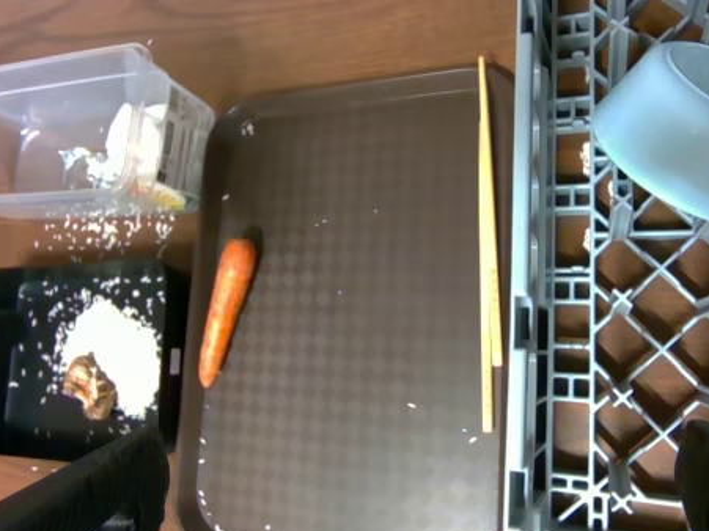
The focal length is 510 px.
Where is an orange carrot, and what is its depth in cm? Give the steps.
Pixel: (236, 269)
Edges: (208, 387), (243, 239)
Apparent size = sqrt((243 - 208)^2 + (387 - 239)^2) = 152 px
Physical size: about 13.8 cm
Depth = focal length * physical size / apparent size = 510 * 13.8 / 152 = 46.3 cm
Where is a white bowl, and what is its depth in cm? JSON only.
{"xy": [703, 126], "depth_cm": 24.5}
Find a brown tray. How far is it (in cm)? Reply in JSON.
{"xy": [340, 457], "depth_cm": 41.2}
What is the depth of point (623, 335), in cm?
35.1
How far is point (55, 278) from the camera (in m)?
0.549
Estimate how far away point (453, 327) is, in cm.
39.4
